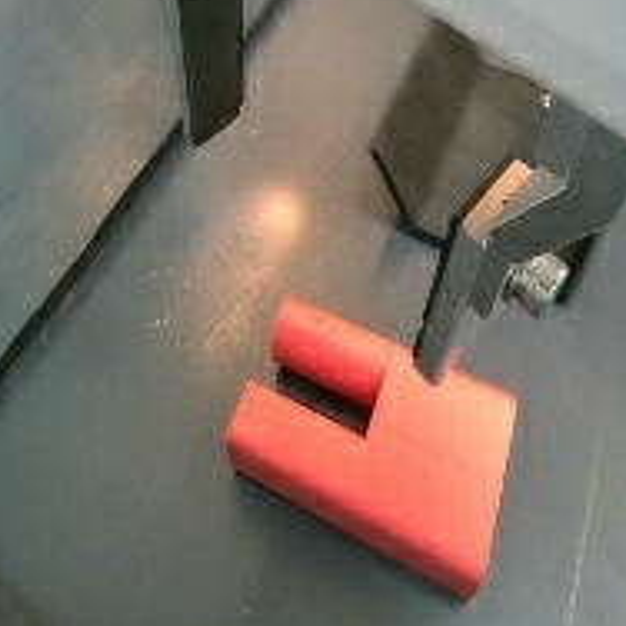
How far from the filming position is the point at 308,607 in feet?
0.64

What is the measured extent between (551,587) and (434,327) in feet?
0.39

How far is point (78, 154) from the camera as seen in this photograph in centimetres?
26.7

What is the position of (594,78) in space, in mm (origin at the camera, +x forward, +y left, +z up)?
(64, -33, 21)

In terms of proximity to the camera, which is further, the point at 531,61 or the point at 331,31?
the point at 331,31

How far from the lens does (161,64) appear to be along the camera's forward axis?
1.002 feet

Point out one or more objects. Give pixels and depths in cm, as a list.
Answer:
- floor [61,261]: 25.5 cm

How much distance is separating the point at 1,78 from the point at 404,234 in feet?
0.69

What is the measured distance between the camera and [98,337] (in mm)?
249

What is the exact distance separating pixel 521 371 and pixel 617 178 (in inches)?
6.30

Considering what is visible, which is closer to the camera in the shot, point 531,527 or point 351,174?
point 531,527

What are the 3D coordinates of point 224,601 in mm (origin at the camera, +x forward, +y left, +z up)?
(195, 34, -82)

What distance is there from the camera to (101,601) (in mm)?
194

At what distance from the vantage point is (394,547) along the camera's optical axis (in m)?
0.19

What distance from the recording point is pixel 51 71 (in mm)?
264

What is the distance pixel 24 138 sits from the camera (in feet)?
0.82

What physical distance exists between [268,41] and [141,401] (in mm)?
220

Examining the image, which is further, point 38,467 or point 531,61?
point 38,467
